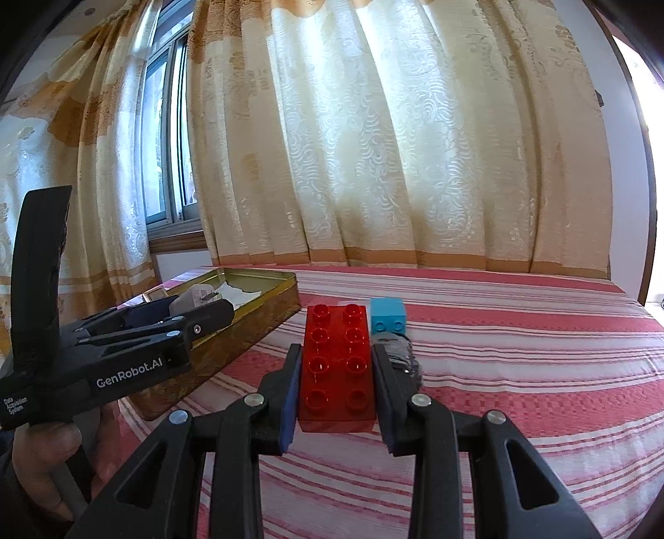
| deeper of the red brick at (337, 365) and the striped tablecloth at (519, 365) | The striped tablecloth |
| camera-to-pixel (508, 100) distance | 30 centimeters |
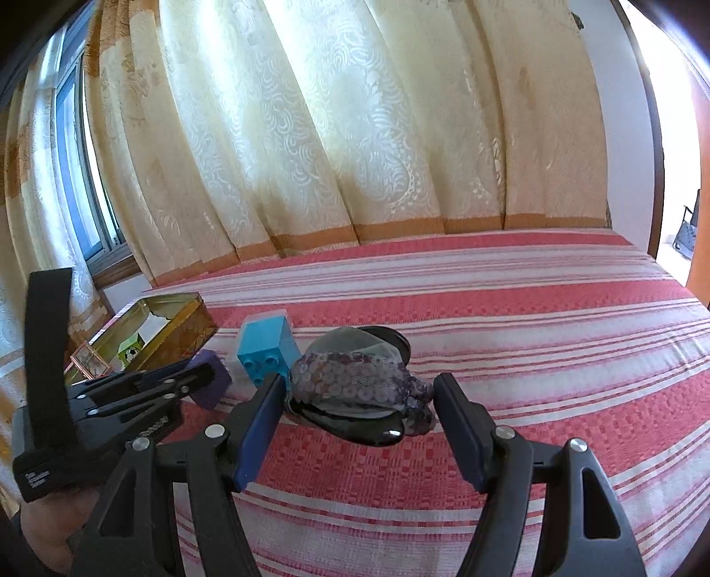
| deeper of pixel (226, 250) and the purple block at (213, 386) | Pixel (226, 250) |
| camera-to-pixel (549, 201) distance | 37 centimeters |
